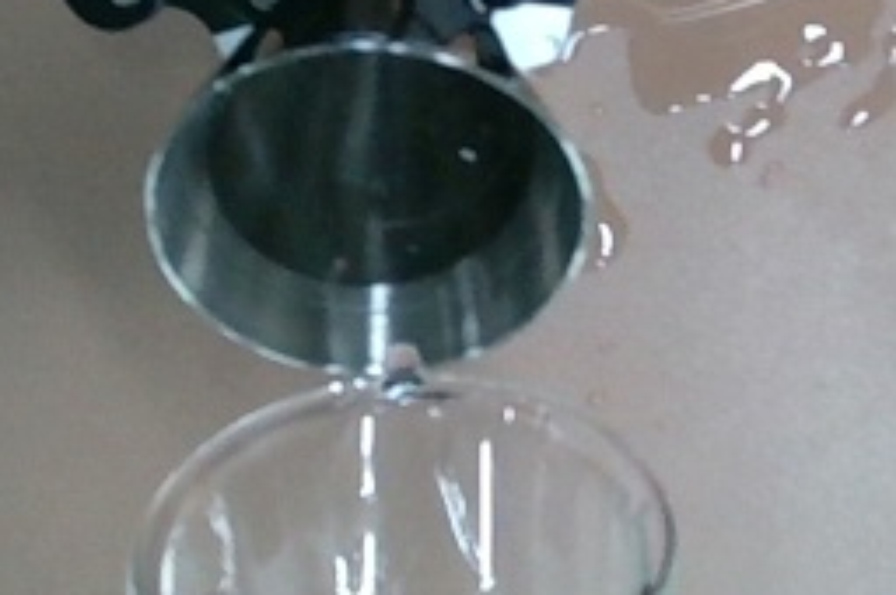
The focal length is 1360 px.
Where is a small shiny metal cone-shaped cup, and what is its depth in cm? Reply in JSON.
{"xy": [365, 197], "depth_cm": 15.0}
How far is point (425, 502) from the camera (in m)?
0.168
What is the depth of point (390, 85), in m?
0.140
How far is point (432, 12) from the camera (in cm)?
16.4
